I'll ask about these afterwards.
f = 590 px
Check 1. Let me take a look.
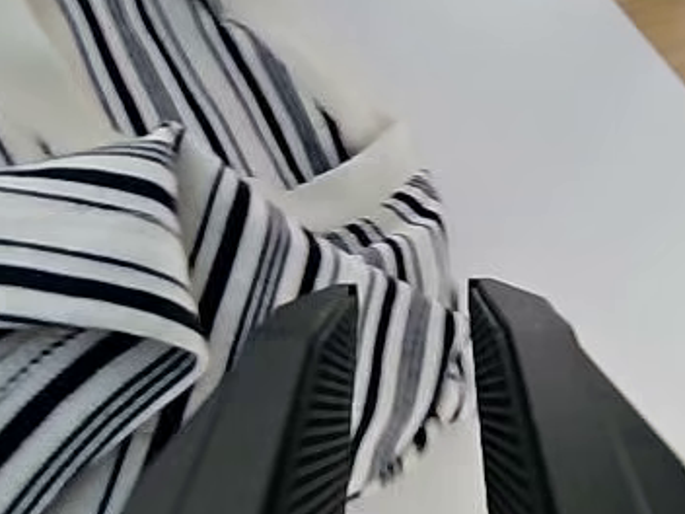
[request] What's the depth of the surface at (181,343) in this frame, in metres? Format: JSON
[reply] {"value_m": 0.105}
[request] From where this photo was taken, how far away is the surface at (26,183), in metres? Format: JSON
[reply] {"value_m": 0.109}
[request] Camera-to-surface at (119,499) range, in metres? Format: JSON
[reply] {"value_m": 0.107}
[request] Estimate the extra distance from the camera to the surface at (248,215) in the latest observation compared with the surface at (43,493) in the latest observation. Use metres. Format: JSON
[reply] {"value_m": 0.031}
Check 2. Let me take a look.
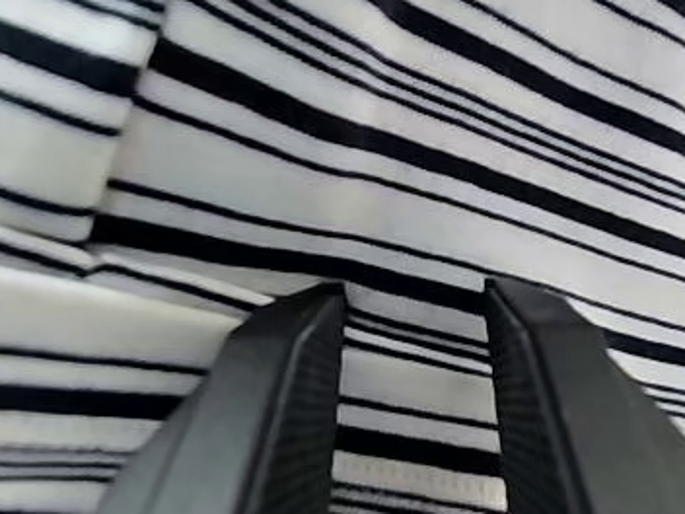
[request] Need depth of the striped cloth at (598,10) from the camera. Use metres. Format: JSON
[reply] {"value_m": 0.108}
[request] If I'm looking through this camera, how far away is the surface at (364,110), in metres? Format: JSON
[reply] {"value_m": 0.099}
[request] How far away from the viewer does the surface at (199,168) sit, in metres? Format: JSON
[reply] {"value_m": 0.093}
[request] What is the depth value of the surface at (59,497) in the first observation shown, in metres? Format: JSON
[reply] {"value_m": 0.105}
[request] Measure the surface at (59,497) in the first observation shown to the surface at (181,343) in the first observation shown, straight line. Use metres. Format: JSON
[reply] {"value_m": 0.030}
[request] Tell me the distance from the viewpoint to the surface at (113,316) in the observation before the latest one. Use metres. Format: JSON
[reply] {"value_m": 0.102}
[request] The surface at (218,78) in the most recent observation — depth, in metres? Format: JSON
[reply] {"value_m": 0.091}
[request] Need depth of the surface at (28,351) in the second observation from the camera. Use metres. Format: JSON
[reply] {"value_m": 0.085}
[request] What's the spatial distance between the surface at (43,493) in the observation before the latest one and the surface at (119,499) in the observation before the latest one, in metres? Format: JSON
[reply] {"value_m": 0.011}
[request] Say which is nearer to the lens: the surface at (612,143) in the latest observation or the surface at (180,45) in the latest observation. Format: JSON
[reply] {"value": "surface at (180,45) in the latest observation"}
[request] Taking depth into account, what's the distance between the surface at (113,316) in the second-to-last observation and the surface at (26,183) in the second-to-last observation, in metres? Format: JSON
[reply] {"value_m": 0.028}
